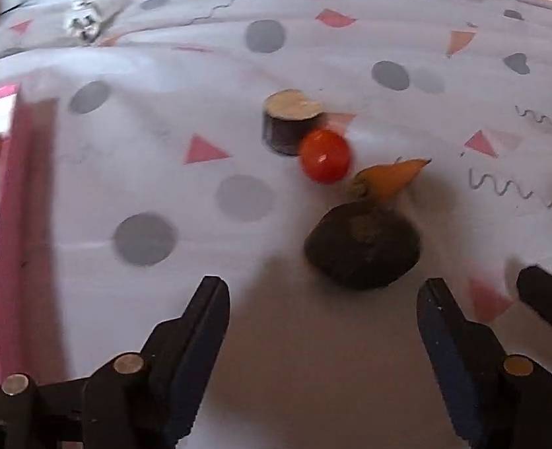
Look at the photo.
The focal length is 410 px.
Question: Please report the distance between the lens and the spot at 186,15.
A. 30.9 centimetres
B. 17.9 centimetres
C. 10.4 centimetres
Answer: A. 30.9 centimetres

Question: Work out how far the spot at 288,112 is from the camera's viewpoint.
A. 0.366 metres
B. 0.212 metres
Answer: B. 0.212 metres

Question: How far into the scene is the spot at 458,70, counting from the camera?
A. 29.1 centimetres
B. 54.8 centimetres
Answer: A. 29.1 centimetres

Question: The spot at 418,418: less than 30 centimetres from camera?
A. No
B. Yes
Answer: B. Yes

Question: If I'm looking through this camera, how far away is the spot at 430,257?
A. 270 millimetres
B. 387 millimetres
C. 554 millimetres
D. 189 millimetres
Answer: D. 189 millimetres

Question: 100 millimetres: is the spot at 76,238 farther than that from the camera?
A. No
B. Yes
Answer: B. Yes

